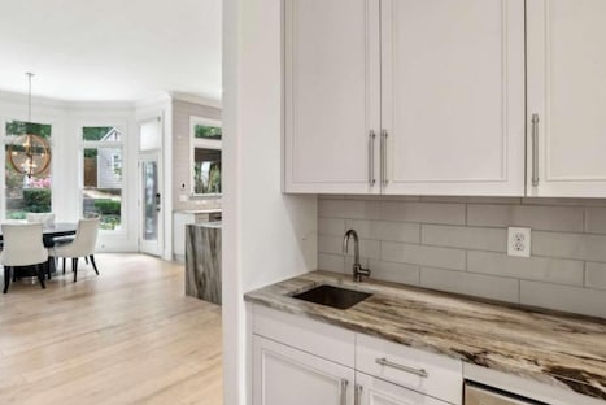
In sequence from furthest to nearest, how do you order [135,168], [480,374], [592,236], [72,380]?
[135,168], [72,380], [592,236], [480,374]

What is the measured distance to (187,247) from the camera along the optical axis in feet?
15.0

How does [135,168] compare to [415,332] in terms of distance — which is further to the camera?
[135,168]

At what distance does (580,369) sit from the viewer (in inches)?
45.5

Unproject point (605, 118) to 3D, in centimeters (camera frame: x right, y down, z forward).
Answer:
(91, -26, 128)

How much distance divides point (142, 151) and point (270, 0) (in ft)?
20.3

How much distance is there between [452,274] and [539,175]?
0.66 meters

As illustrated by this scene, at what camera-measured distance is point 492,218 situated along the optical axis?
5.84 feet

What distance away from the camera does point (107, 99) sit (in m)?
6.98

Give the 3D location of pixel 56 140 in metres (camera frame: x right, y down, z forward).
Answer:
(-4.77, -1.19, 7.02)

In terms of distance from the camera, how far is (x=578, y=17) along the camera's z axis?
1309 mm

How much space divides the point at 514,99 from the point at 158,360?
2874 millimetres

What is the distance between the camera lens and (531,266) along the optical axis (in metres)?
1.70

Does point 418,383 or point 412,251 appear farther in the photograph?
point 412,251

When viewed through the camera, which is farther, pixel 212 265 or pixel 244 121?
pixel 212 265

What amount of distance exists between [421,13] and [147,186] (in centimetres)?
673

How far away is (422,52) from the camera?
5.15ft

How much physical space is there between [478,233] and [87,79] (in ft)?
19.4

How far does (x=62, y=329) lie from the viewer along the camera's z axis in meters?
3.47

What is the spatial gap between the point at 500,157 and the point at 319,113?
0.77 meters

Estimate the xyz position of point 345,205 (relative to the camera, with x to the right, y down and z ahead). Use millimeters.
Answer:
(223, 16, 2166)

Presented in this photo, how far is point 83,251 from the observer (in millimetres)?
5273

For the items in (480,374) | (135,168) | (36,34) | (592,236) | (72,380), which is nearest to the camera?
(480,374)
